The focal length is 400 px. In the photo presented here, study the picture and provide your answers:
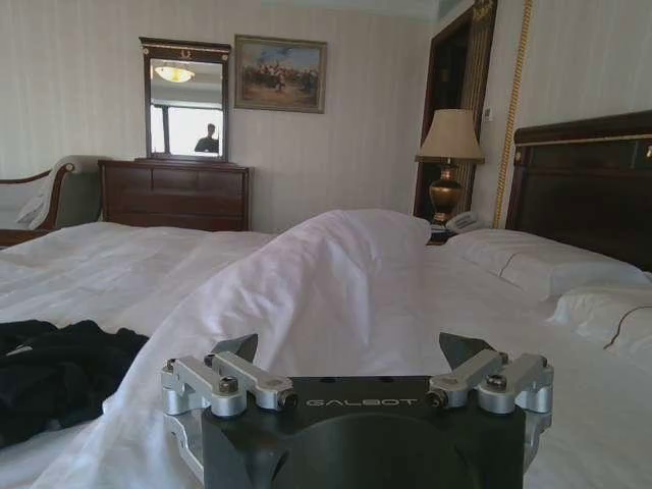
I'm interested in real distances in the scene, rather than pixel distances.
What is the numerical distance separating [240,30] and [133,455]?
3846mm

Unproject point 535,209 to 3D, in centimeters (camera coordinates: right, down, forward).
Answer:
(102.1, -20.0, 197.0)

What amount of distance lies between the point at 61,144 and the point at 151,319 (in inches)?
136.59

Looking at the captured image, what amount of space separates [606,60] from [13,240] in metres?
2.635

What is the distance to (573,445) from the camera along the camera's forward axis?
58.1cm

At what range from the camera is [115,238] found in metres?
1.525

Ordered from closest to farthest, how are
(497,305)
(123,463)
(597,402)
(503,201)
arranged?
1. (123,463)
2. (597,402)
3. (497,305)
4. (503,201)

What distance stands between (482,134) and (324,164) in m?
1.557

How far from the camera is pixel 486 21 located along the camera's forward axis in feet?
8.411

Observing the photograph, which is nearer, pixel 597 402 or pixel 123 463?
pixel 123 463

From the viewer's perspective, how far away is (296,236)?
599 mm

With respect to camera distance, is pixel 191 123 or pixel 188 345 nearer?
pixel 188 345

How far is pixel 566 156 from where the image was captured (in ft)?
5.753

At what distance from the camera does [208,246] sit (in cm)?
150.0

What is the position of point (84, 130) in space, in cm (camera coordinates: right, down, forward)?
(-212.8, -103.9, 347.3)

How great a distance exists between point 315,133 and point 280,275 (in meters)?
3.432

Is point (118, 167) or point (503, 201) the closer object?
point (503, 201)

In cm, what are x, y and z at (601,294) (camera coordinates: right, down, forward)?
(68.8, 11.3, 100.2)

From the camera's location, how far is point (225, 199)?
3252 mm

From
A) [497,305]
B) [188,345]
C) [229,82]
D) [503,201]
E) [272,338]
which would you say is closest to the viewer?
[188,345]

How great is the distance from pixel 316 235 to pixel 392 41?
3.572 metres

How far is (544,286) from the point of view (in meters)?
1.274

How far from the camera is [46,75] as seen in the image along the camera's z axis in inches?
131.97
